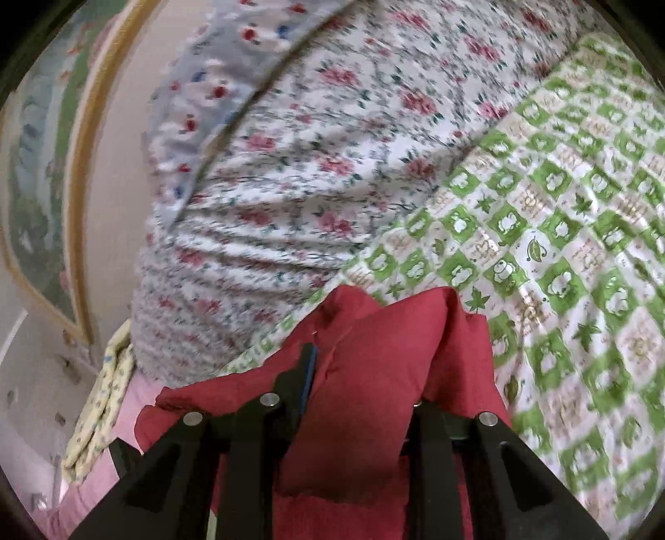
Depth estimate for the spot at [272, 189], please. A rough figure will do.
Looks like 33 cm.

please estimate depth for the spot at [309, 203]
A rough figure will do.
34 cm.

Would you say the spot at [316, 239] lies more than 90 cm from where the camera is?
No.

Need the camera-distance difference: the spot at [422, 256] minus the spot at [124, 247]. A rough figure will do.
Depth difference is -32 cm.

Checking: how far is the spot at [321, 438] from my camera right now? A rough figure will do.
About 7 cm from the camera.

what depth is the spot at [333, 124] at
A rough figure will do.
Estimated at 29 cm.

